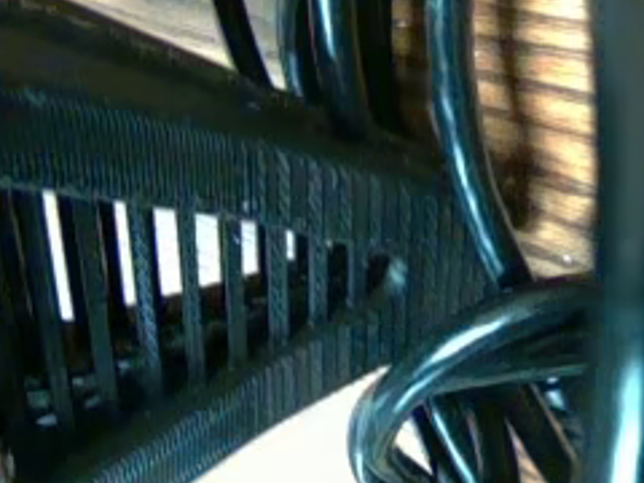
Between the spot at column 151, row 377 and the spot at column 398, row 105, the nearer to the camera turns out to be the spot at column 151, row 377.
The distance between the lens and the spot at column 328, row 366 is 10 cm.
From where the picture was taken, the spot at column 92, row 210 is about 9 cm away.
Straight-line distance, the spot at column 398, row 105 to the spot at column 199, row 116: 4 cm.
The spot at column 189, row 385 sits 10 cm from the camera.
